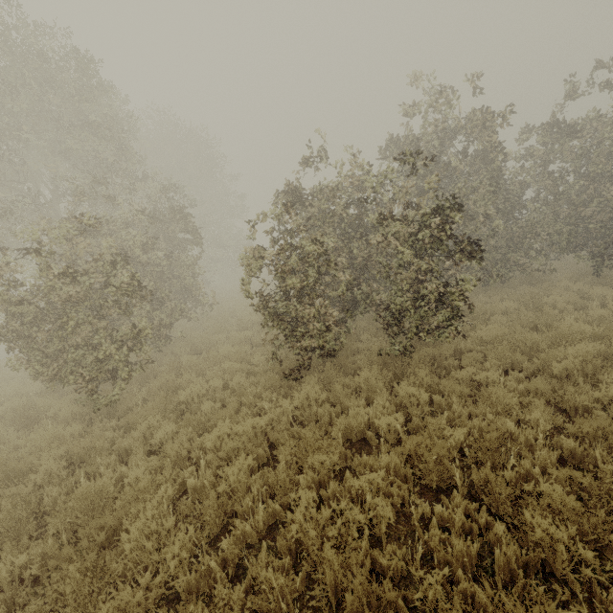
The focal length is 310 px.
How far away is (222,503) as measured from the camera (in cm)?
406

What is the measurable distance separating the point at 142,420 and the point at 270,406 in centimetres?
263

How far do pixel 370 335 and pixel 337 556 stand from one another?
6.56 m

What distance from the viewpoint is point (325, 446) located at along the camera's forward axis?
4.57 meters

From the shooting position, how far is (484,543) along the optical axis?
327 cm

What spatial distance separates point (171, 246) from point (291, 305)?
348 inches

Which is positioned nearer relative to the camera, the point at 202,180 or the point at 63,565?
the point at 63,565

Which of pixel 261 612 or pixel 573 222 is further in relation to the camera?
pixel 573 222

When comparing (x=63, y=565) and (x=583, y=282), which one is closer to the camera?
(x=63, y=565)

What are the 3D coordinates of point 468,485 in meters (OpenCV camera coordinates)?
(2.12, 2.33, 4.00)

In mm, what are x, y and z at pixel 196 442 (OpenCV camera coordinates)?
(-1863, 2319, 5207)

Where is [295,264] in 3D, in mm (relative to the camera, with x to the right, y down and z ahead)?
(-226, -856, 6297)

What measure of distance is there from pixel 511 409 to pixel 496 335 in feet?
9.46

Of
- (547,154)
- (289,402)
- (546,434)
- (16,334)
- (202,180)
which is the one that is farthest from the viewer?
(202,180)

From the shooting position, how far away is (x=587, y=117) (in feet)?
33.5

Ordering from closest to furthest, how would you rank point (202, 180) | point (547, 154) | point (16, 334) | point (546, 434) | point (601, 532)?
point (601, 532) < point (546, 434) < point (16, 334) < point (547, 154) < point (202, 180)

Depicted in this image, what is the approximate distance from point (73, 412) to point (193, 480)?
15.0 ft

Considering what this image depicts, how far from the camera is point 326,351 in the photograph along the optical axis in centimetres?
685

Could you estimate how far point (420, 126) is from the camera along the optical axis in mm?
9586

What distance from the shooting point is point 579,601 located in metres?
2.68

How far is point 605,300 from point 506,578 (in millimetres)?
9492

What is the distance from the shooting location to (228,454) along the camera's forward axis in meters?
5.14

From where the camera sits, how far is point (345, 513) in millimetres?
3365
